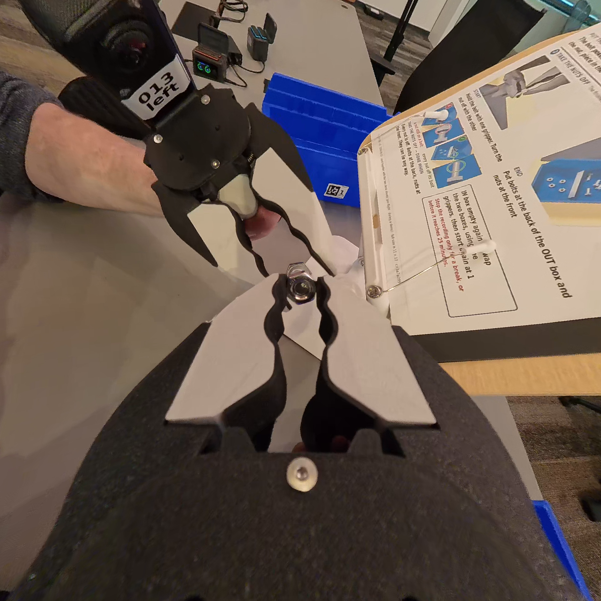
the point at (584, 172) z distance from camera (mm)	183
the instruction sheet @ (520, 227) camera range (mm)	189
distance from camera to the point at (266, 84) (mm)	729
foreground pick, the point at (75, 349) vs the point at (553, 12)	point at (75, 349)
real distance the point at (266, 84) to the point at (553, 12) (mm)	5515
